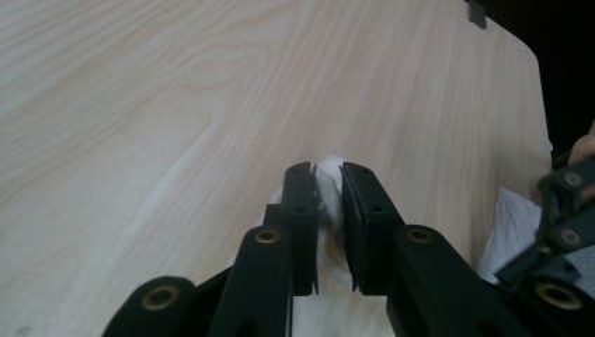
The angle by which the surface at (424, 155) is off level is 0 degrees.
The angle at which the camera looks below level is 55 degrees.
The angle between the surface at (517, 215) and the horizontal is 12 degrees.
